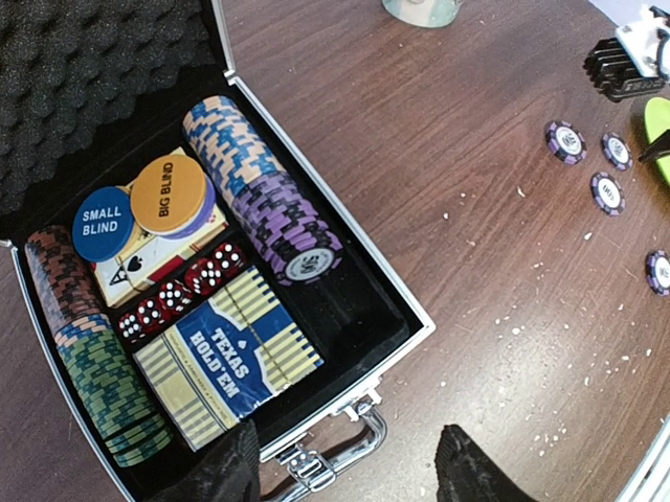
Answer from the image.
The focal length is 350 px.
Q: Which is closer to the camera if you compare pixel (553, 99) and pixel (397, 478)?
A: Pixel (397, 478), it seems.
Q: please estimate depth for pixel (187, 131)
Report lengths in cm.
A: It's 19.3 centimeters away.
Q: What's the additional depth of pixel (522, 226) compared with pixel (416, 333)? Report lengths in cm.
A: 5.2 centimeters behind.
Q: From where this photo was taken, how far away is pixel (208, 207)? Report lengths in cm.
A: 18.9 centimeters, roughly.
Q: How far is pixel (289, 237) from where the picture was taken? Report lengths in cm.
A: Estimated at 17.4 centimeters.
Q: Between pixel (553, 99) and pixel (289, 237), how far is it? Report lengths in cm.
A: Approximately 27.4 centimeters.
